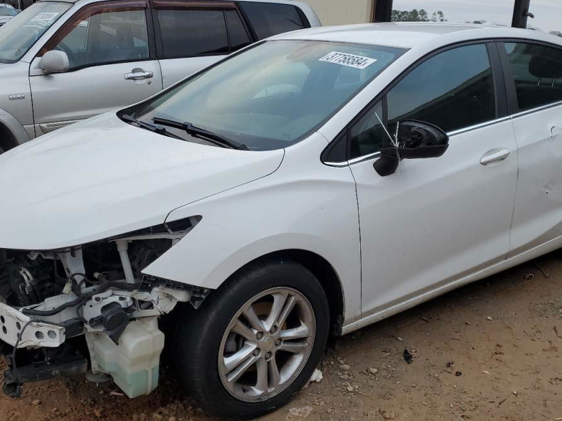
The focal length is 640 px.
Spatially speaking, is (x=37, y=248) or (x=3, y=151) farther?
(x=3, y=151)

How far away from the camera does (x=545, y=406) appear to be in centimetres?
313

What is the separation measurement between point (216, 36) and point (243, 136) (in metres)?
3.91

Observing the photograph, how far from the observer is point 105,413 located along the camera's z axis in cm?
304

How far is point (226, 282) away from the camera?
2717 mm

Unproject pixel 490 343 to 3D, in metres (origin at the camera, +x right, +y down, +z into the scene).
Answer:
(1.23, 0.78, 3.74)

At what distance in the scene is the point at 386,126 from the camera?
324 cm

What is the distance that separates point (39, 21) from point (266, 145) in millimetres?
4277

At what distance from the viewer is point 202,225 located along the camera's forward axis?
262 cm

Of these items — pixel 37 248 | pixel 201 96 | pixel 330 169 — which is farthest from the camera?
pixel 201 96

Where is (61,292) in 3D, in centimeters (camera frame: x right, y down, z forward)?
(-90, 34, 267)

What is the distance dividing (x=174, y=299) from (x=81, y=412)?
0.88 meters

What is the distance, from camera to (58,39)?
601 cm

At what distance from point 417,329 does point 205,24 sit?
13.8ft

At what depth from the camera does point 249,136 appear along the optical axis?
3148 mm

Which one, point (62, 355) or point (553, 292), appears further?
point (553, 292)

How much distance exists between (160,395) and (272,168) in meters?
1.26

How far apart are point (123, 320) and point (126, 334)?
72mm

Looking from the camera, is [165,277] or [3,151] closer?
[165,277]

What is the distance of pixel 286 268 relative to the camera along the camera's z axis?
2.84 m

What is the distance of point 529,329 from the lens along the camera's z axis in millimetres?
3911

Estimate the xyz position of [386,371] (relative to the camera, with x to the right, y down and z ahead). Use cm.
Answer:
(56, 86, 341)

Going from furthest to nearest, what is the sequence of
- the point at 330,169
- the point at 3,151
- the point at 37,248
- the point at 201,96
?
the point at 3,151 > the point at 201,96 > the point at 330,169 > the point at 37,248
